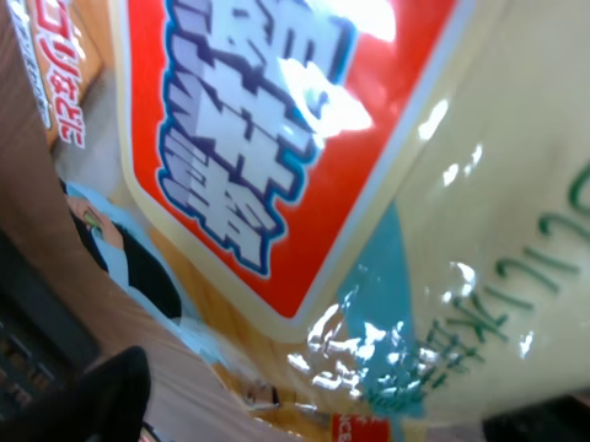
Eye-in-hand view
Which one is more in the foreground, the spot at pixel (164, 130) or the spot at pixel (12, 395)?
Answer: the spot at pixel (164, 130)
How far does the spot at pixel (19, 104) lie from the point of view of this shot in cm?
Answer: 17.5 centimeters
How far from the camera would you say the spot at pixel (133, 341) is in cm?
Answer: 30.9 centimeters
